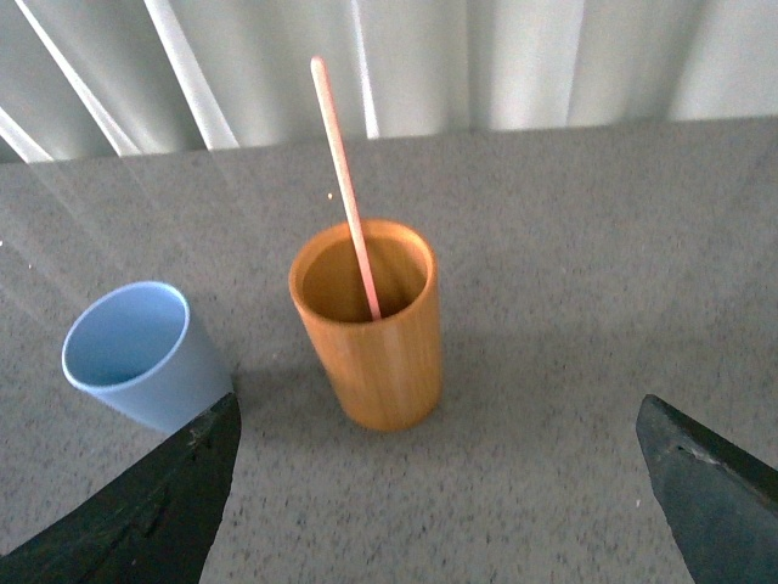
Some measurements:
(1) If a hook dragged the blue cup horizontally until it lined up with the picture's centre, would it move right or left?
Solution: right
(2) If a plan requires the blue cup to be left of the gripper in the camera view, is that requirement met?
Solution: yes
